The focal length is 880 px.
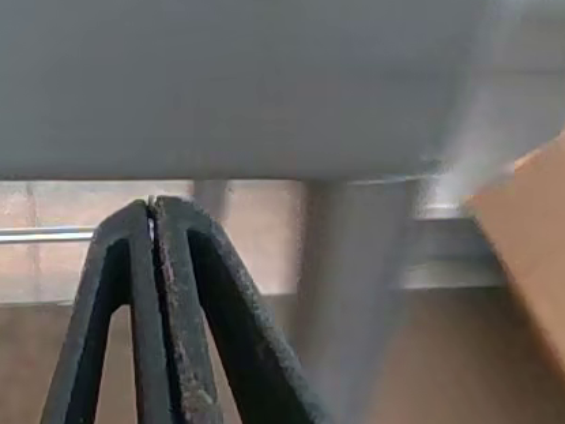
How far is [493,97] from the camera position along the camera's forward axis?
135.3cm

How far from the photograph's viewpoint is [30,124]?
334 millimetres

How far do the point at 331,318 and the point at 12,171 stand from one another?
7.26 inches

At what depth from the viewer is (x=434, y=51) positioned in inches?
14.35

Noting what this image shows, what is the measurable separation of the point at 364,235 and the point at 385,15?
11.3 cm

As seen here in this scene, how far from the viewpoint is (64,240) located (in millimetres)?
1132

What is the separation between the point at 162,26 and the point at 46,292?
0.791 m

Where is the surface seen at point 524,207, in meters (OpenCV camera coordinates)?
(0.262, -0.003, 1.056)

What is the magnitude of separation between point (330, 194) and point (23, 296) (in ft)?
2.382

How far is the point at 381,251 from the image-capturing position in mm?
428

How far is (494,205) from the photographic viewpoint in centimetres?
108.6

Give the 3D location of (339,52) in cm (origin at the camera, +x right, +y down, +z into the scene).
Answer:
(2.0, -6.1, 35.2)

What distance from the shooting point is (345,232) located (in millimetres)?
420

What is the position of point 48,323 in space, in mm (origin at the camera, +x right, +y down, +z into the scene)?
(-281, 135, 1017)

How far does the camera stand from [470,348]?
1.115 m

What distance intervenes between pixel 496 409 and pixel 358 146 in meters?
0.741

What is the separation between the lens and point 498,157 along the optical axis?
1240 mm
